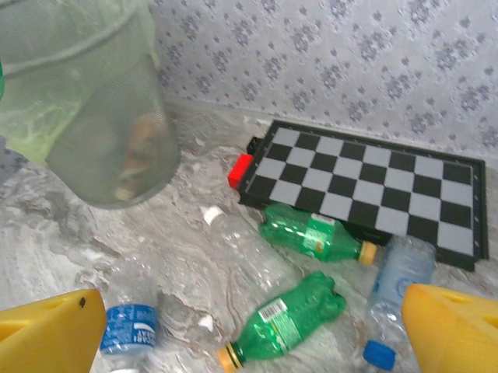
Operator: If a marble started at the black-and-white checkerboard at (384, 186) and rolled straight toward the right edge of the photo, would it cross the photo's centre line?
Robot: No
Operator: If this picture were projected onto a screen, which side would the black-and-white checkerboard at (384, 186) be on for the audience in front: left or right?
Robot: Right
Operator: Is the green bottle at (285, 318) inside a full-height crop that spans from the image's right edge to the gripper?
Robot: Yes
